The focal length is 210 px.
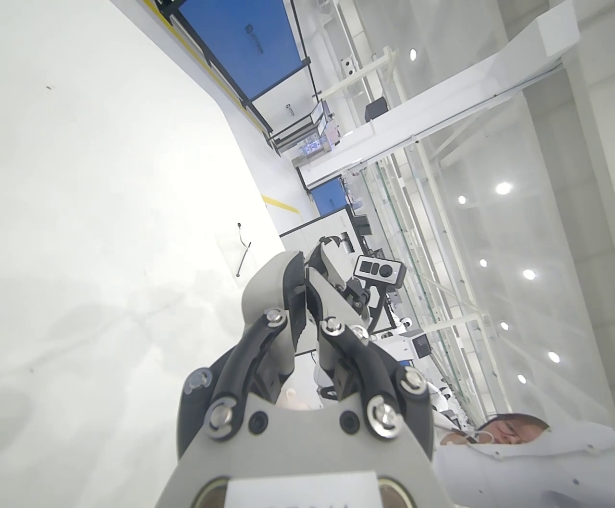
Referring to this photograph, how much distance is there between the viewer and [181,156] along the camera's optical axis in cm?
32.3

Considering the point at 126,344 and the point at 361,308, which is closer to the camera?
the point at 126,344

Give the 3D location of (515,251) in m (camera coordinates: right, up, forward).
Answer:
(3.210, 0.145, 3.245)

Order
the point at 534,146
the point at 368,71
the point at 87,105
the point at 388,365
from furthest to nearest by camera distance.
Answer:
the point at 368,71 → the point at 534,146 → the point at 87,105 → the point at 388,365

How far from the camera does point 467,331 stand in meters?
4.24

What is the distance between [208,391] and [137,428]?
156mm

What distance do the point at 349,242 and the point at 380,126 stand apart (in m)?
2.69

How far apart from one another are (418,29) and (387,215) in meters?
2.79

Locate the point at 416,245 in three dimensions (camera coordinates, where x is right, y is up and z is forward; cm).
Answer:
(227.0, 29.8, 427.2)

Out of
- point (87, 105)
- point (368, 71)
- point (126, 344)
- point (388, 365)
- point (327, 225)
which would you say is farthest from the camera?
point (368, 71)

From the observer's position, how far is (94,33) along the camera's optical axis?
248 mm

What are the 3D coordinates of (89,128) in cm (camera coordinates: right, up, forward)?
(-20.3, 12.5, 20.4)

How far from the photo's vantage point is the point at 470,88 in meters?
2.56

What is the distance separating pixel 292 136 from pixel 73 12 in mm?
2710

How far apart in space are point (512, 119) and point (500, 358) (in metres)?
4.00

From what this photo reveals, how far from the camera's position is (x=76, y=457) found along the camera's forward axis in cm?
12.8

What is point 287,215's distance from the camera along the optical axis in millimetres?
2189

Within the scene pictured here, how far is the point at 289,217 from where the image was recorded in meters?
2.22

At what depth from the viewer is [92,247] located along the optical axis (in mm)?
173

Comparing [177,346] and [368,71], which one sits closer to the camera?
[177,346]

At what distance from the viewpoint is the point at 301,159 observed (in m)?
3.16

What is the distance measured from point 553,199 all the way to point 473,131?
55.71 inches

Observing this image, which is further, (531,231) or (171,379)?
(531,231)
